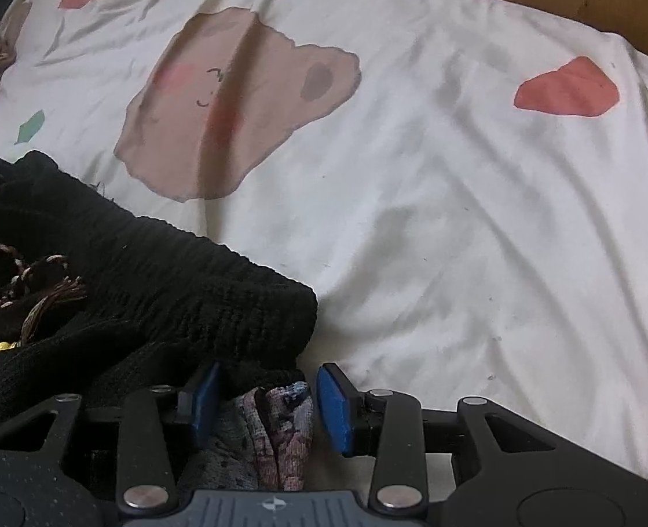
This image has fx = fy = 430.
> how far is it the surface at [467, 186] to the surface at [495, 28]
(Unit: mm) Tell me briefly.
About 161 millimetres apart.
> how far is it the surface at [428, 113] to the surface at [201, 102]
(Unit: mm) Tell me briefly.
About 154 millimetres apart.
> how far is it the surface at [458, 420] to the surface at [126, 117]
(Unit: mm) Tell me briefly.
About 312 millimetres apart.
